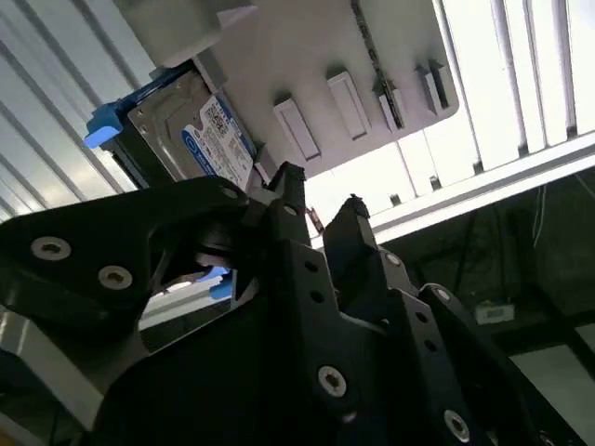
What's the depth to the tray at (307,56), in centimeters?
Estimated at 28.2 centimeters.

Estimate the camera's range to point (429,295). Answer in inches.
I'd say 4.4 inches.

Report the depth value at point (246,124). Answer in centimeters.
I'd say 31.0 centimeters.

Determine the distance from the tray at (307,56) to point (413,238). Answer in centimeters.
Around 115.4 centimeters.

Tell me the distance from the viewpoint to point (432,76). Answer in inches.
Close to 10.5 inches.

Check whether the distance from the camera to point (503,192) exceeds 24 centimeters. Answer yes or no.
yes

